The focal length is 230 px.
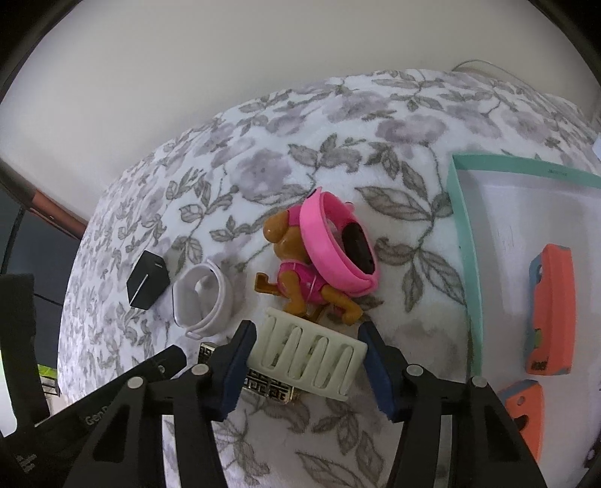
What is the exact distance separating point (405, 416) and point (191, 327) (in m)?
0.145

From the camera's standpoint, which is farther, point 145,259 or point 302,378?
point 145,259

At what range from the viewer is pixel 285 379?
9.5cm

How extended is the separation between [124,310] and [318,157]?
298 mm

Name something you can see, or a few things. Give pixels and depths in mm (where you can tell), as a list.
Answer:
- cream clip [308,357]: 97 mm
- toy dog [301,270]: 132 mm
- pink band [331,252]
- teal box [464,240]: 115 mm

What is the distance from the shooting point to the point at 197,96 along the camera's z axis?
0.318 metres

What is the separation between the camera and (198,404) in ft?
0.182

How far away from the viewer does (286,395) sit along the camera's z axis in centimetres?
11.7

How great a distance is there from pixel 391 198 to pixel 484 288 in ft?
0.300

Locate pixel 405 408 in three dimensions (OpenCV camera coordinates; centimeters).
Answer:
(3.3, 4.7, 6.0)

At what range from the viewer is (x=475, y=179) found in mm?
128

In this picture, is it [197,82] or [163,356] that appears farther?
[197,82]

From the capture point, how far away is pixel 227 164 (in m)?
0.246

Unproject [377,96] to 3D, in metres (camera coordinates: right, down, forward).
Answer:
(0.084, -0.194, 0.206)

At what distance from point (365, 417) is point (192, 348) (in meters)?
0.145

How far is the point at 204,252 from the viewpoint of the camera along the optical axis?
20.5 centimetres

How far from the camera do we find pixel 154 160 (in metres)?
0.379

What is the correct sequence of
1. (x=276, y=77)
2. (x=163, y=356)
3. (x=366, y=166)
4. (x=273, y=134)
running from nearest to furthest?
(x=163, y=356) → (x=366, y=166) → (x=273, y=134) → (x=276, y=77)
